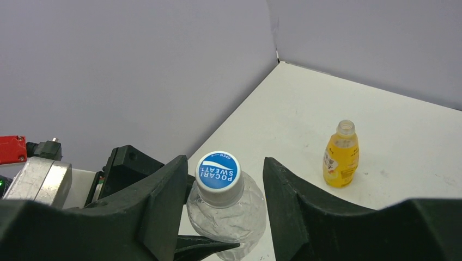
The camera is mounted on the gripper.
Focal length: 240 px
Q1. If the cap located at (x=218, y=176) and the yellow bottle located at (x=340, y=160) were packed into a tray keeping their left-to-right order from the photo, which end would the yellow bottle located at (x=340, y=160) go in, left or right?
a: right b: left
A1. a: right

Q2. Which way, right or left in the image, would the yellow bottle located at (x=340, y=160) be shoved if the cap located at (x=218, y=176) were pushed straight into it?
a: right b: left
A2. a: right

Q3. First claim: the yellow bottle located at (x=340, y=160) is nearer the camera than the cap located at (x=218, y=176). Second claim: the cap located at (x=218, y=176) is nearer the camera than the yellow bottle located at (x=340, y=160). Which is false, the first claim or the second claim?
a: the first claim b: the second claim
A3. a: the first claim

